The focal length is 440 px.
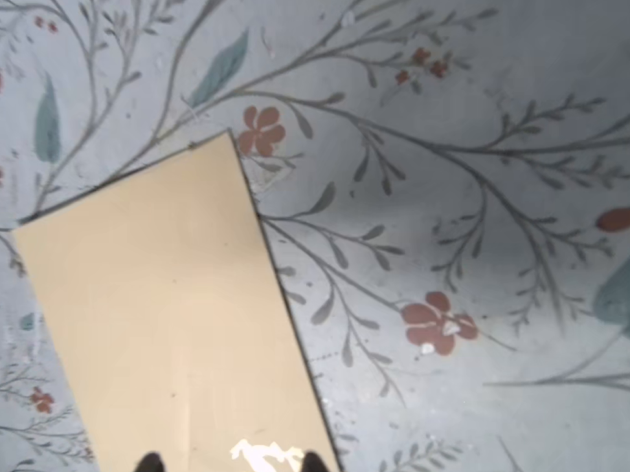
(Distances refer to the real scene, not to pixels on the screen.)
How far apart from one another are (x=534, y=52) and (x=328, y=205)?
0.204 feet

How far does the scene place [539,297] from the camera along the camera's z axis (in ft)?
0.42

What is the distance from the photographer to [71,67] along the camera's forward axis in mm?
147

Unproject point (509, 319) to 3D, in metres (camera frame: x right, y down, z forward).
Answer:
(0.051, 0.021, 0.132)

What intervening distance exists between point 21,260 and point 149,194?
0.257ft

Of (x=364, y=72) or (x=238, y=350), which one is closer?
(x=364, y=72)

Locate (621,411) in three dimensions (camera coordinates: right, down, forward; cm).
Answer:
(7.7, 4.2, 13.1)

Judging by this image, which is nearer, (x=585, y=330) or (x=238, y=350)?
(x=585, y=330)

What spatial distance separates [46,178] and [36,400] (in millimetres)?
104

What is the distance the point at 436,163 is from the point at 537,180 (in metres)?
0.02

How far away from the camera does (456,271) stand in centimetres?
13.2

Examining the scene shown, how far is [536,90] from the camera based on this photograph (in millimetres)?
119

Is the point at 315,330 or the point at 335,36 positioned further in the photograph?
the point at 315,330

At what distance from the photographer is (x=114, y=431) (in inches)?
7.05

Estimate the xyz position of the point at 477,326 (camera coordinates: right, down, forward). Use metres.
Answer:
(0.044, 0.024, 0.134)

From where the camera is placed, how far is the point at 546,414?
0.445 feet

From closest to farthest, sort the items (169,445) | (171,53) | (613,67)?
(613,67) < (171,53) < (169,445)

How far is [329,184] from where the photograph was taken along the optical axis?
0.14m

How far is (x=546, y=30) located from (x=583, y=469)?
0.11 m

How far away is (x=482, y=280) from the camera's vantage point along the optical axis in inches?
5.16

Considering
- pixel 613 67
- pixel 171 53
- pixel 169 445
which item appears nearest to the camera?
pixel 613 67

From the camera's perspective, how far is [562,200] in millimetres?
123

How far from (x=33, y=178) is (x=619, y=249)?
0.639ft
